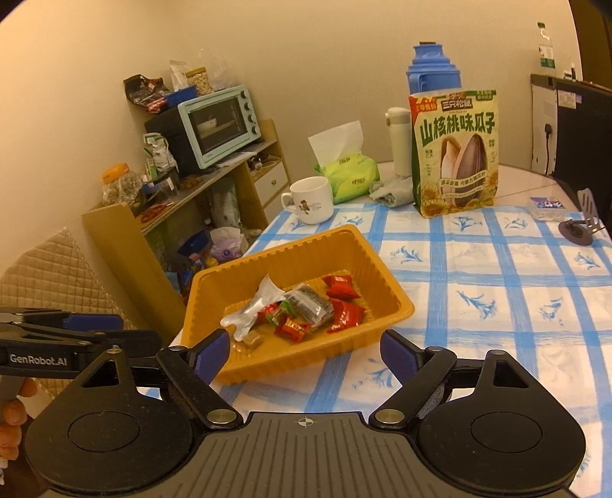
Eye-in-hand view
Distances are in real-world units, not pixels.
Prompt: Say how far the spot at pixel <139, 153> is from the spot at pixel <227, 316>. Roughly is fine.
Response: 1070 millimetres

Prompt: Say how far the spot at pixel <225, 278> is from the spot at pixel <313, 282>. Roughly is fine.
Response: 141 millimetres

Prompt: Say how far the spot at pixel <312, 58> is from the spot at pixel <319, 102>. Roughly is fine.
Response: 220 millimetres

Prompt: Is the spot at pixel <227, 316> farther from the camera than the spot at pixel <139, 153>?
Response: nope

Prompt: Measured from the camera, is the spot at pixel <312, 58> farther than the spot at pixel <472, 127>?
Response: yep

